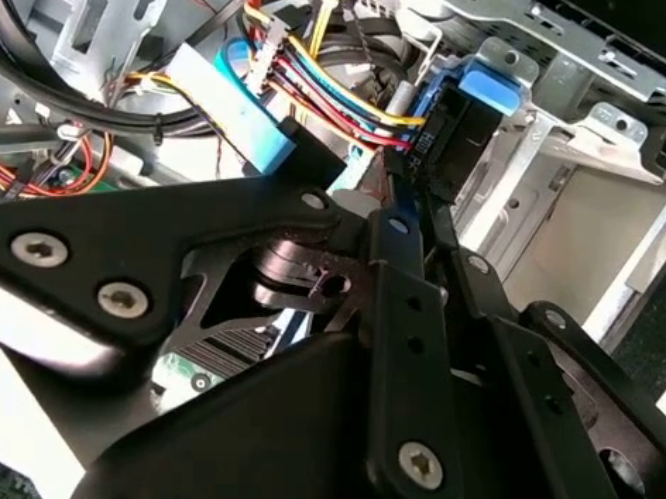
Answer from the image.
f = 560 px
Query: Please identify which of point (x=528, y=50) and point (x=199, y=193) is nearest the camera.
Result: point (x=199, y=193)
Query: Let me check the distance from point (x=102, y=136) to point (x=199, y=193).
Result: 25.1 centimetres
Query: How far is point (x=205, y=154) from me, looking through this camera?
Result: 32.2 centimetres
